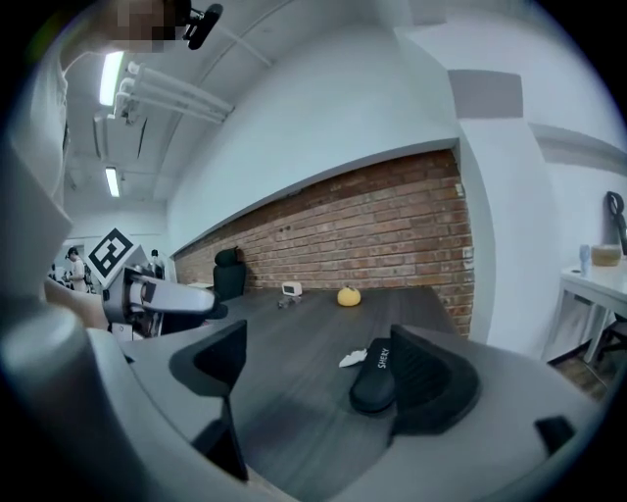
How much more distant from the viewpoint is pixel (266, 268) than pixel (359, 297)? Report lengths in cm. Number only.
56.3
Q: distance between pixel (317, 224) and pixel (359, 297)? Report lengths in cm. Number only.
51.2
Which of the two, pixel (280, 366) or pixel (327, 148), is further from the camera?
pixel (327, 148)
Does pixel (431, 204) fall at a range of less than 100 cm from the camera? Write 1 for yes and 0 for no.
1
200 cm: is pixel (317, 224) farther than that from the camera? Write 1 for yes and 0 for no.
0
